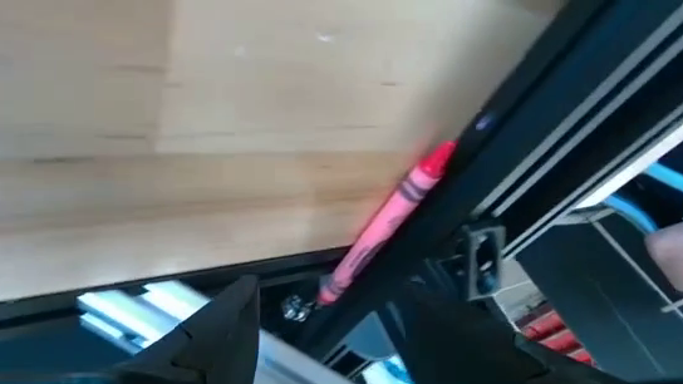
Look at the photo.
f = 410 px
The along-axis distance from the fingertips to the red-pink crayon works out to forty-five millimetres.
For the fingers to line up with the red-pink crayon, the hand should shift twenty-one millimetres right.
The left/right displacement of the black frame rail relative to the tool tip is fifty-three millimetres right.
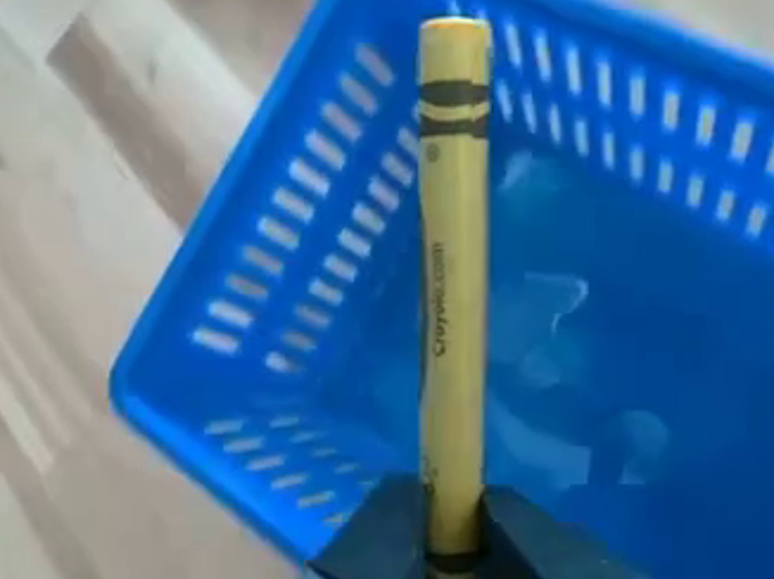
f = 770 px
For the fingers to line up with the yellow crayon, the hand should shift three millimetres left.
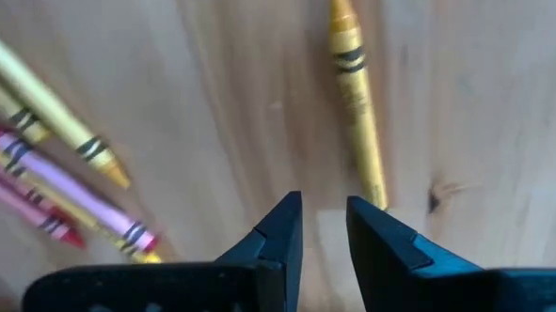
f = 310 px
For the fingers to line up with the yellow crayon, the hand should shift seven millimetres right.
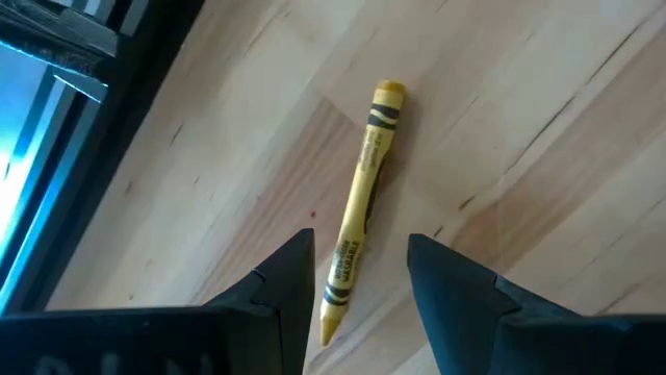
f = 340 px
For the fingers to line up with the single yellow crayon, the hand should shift four millimetres left.
